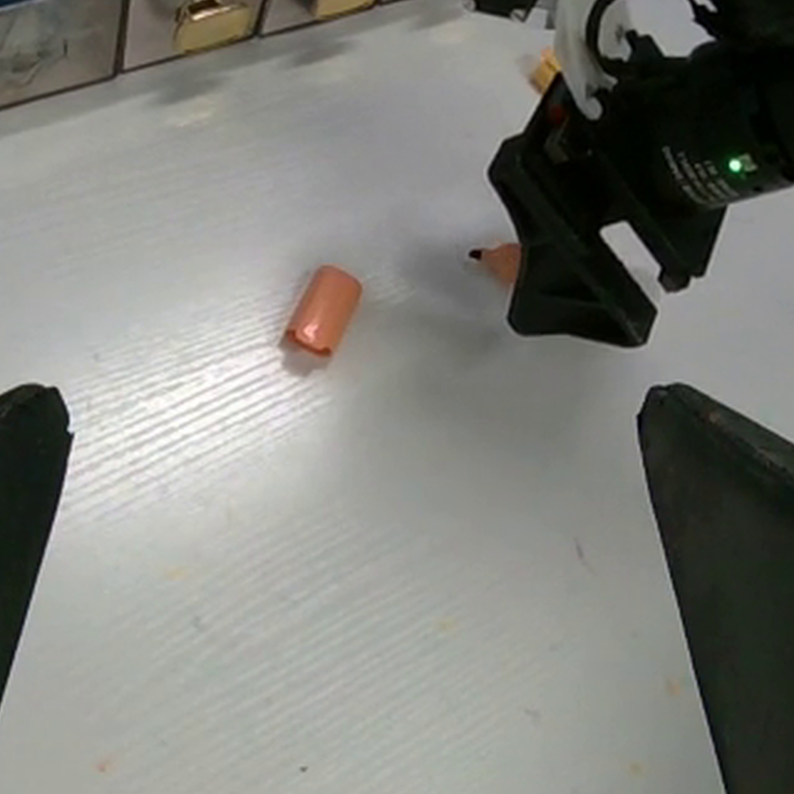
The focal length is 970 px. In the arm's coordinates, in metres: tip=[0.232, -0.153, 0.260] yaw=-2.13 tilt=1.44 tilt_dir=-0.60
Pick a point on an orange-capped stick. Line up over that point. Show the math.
Orange-capped stick: pixel (328, 301)
Going straight down, the gripper lands at: (178, 674)
Offset right in the image ≈ 0.046 m
Offset up in the image ≈ 0.154 m
Image right, in the arm's axes = (cos(yaw), sin(yaw)) = (cos(-2.13), sin(-2.13)) = (-0.531, -0.848)
Image up, in the arm's axes = (-sin(yaw), cos(yaw)) = (0.848, -0.531)
Move = offset right · image right + offset up · image up = 0.046 · (-0.531, -0.848) + 0.154 · (0.848, -0.531) = (0.106, -0.121) m
Target = tip + move = (0.232, -0.153) + (0.106, -0.121) = (0.338, -0.274) m
Length of the move = √(0.106² + (-0.121)²) = 0.161 m
Lined up to begin with (within 0.02 m)? 0.161 ≥ 0.02, so no
